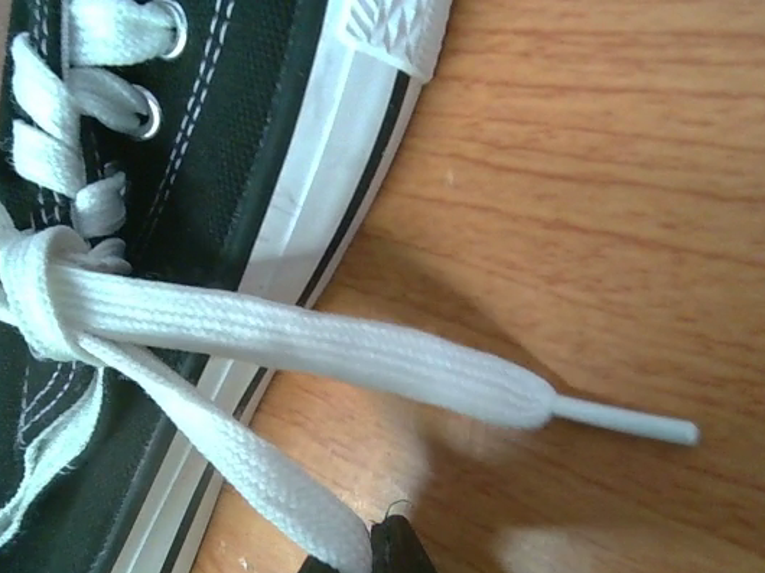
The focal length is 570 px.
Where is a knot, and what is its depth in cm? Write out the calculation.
Position in the image: (31, 256)
Edges: (44, 229), (49, 359)
Apparent size = √((49 − 44)² + (359 − 229)²) = 130 px
Actual size ≈ 2.0 cm
Depth = focal length × actual size ÷ apparent size = 570 × 2.0 ÷ 130 = 8.8 cm
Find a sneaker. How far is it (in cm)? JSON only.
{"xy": [178, 198], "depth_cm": 9.6}
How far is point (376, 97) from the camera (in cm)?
8.6
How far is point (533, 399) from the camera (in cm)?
8.5
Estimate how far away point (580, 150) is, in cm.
8.3
